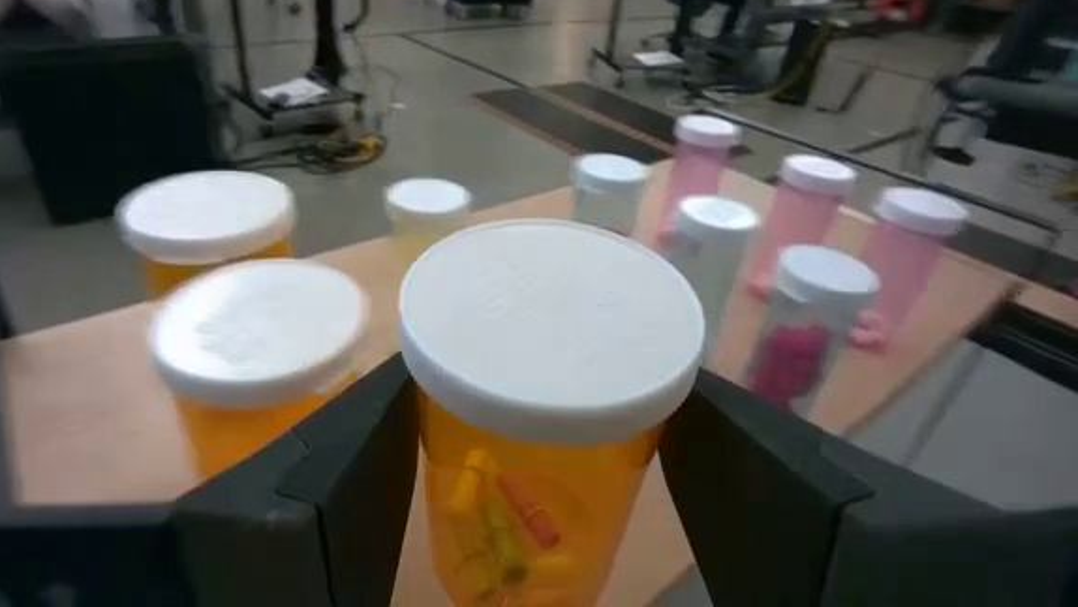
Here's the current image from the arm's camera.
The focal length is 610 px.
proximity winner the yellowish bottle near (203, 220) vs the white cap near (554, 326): The white cap
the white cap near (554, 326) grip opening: 4.1 centimetres
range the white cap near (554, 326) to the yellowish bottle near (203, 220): 12.2 centimetres
